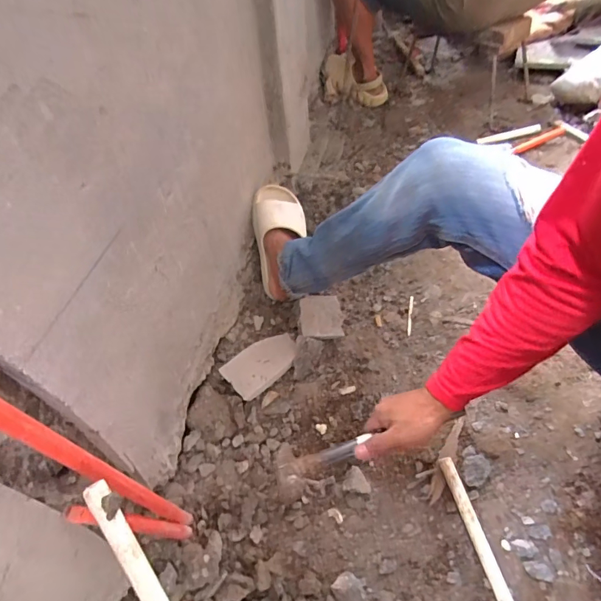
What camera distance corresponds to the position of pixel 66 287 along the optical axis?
16.78 inches

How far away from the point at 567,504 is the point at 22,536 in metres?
0.717

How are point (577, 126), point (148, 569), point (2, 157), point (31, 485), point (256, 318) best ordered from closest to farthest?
point (2, 157)
point (148, 569)
point (31, 485)
point (256, 318)
point (577, 126)

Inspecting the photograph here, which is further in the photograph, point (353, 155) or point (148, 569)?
point (353, 155)

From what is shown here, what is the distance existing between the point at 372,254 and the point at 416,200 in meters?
0.128

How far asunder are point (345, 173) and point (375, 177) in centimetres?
9.1

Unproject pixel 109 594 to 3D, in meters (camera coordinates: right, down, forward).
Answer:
(-0.249, 0.383, 0.547)

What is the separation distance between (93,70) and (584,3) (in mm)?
1698

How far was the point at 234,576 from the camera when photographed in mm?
618

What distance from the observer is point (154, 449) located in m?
0.641

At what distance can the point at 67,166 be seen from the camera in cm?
41.0

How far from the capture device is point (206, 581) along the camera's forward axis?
0.611 m

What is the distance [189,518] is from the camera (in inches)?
26.69

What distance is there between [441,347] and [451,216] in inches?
14.19

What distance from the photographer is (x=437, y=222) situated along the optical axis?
0.566 m

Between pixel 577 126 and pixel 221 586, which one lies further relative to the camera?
pixel 577 126

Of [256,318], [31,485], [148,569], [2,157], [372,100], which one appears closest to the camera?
[2,157]

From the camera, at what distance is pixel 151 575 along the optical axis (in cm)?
39.4

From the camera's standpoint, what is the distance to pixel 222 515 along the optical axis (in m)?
0.672

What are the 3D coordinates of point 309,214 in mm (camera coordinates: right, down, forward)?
(24, -230, 1124)

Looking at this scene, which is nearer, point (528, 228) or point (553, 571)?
point (528, 228)

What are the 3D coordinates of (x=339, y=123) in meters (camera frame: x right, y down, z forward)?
(0.137, -0.627, 1.489)

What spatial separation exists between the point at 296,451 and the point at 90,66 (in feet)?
2.071
